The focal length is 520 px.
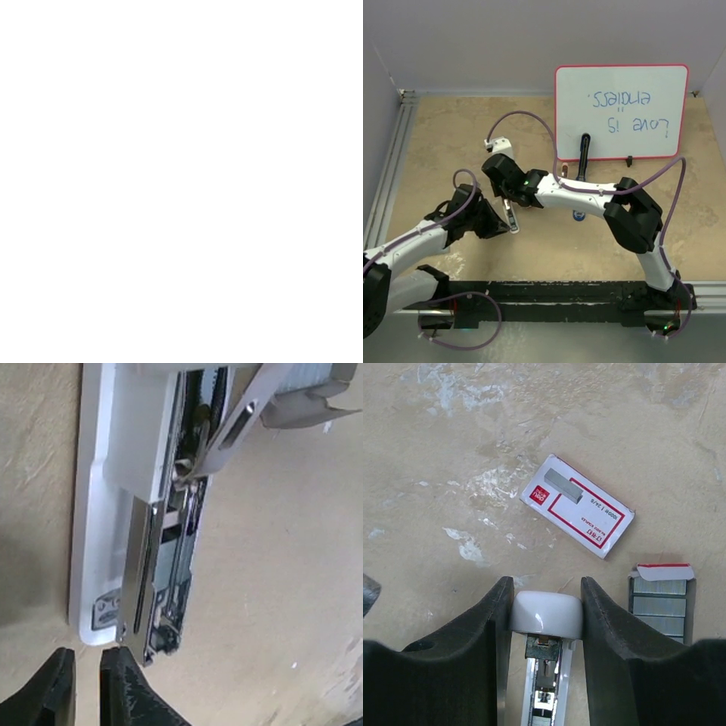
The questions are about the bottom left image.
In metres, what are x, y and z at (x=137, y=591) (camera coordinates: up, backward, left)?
(-0.013, -0.143, 0.012)

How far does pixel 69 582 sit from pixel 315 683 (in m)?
0.266

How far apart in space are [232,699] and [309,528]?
106 mm

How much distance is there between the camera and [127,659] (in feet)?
0.423

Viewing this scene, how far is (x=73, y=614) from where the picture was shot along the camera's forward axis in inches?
6.25

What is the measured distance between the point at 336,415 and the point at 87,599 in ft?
0.372

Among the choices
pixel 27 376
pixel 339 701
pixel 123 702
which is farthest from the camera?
pixel 339 701

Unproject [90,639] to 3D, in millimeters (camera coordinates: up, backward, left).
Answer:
(-31, -162, 30)

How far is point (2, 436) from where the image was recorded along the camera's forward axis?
0.121 m

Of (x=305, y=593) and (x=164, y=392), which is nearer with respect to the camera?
(x=164, y=392)

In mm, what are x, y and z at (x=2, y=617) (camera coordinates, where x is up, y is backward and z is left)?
(-21, -146, 52)

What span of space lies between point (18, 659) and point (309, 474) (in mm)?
142

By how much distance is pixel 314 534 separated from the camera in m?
0.257

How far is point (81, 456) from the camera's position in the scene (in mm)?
134

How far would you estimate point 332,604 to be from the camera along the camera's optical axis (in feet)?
1.051

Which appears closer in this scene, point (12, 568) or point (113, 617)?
point (12, 568)

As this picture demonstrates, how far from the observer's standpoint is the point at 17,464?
0.126 meters

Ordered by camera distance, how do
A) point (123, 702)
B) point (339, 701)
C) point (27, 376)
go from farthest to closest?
point (339, 701), point (27, 376), point (123, 702)

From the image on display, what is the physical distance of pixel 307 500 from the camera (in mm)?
238

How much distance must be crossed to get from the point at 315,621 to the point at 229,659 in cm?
7.7

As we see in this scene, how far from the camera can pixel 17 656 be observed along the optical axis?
0.157 metres

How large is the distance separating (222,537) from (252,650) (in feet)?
0.306

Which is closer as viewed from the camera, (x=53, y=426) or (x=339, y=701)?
(x=53, y=426)
